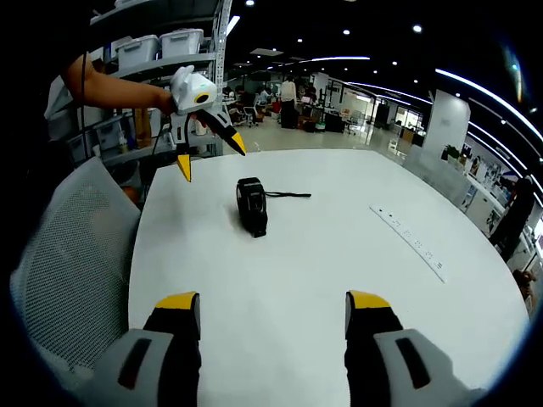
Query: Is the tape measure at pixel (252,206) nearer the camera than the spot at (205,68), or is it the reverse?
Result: That would be the tape measure at pixel (252,206).
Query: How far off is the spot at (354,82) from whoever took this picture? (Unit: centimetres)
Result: 452 centimetres or so.
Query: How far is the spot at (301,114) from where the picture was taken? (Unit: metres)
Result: The depth is 4.74 metres.
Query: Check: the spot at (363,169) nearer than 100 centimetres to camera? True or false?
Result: True.
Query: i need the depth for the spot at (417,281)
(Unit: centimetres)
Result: The depth is 25 centimetres.
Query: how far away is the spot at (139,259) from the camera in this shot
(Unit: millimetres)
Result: The depth is 254 millimetres.
